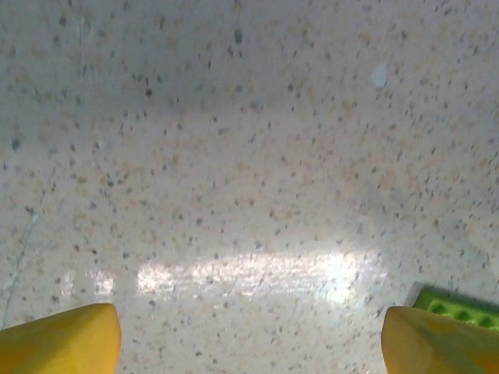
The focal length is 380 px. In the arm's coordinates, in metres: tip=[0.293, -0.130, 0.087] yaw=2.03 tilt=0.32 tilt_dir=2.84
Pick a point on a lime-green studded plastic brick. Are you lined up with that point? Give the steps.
Lime-green studded plastic brick: pixel (430, 302)
Going straight down, the gripper lands at: (212, 224)
Error right in the picture ≈ 0.108 m
Error up in the picture ≈ -0.046 m
Picture right, in the arm's axes = (cos(yaw), sin(yaw)) = (cos(2.03), sin(2.03)) = (-0.443, 0.896)
Picture up, in the arm's axes = (-sin(yaw), cos(yaw)) = (-0.896, -0.443)
Move = error right · picture right + error up · picture up = 0.108 · (-0.443, 0.896) + (-0.046) · (-0.896, -0.443) = (-0.007, 0.117) m
Target = tip + move = (0.293, -0.130) + (-0.007, 0.117) = (0.286, -0.013) m
Distance to move = √((-0.007)² + 0.117²) = 0.117 m
Lined up (within 0.02 m)? 0.117 ≥ 0.02, so no
